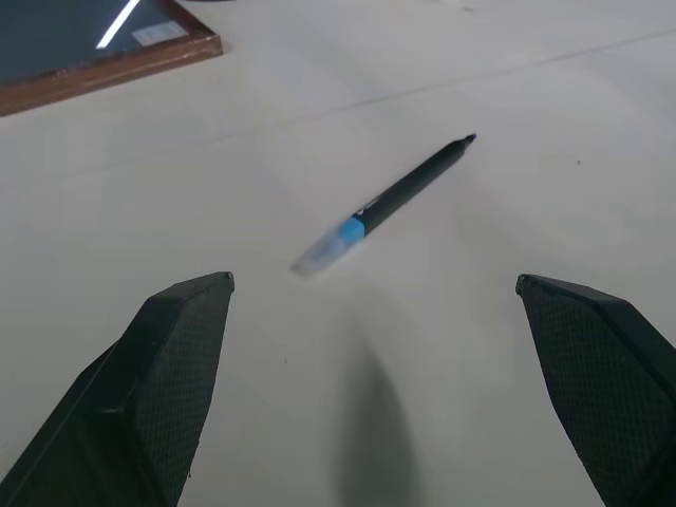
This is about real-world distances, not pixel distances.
Can you estimate how far the spot at pixel column 371, row 419 is from the spot at pixel column 203, row 325? Round it. Roughly 8 cm.
Out of the spot at pixel column 334, row 370 and the spot at pixel column 396, row 485, which one is the farther away? The spot at pixel column 334, row 370.
Find the difference in distance from the camera, the spot at pixel column 18, row 107 versus the spot at pixel column 144, row 486. Round it. Roughly 24 cm.
Would the spot at pixel column 203, row 325 be farther from the viewpoint than the spot at pixel column 565, row 59? Reply YES or NO. NO.
Compute the depth of the spot at pixel column 371, row 419 in camera coordinates. Round it. Roughly 13 cm.
What distance separates the spot at pixel column 144, row 486 from the spot at pixel column 18, row 107? Round it. Roughly 34 cm.
How far apart are the spot at pixel column 396, row 485 and the spot at pixel column 565, row 59 in real space, point to point? Round it. Roughly 32 cm.
